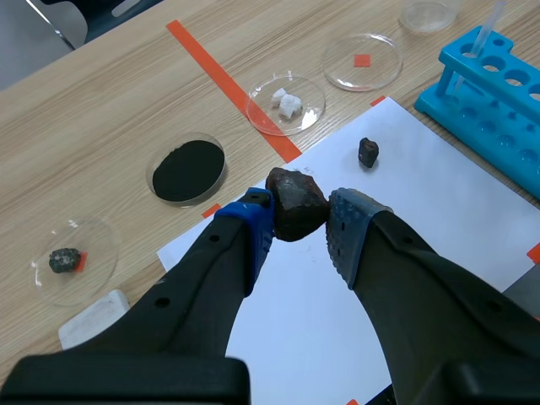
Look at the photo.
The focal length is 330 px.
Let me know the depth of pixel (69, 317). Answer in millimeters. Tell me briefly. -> The depth of pixel (69, 317) is 311 millimetres.
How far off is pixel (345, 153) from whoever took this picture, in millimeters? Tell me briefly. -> Pixel (345, 153) sits 343 millimetres from the camera.
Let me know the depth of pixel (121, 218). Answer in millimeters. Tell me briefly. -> Pixel (121, 218) has a depth from the camera of 353 millimetres.
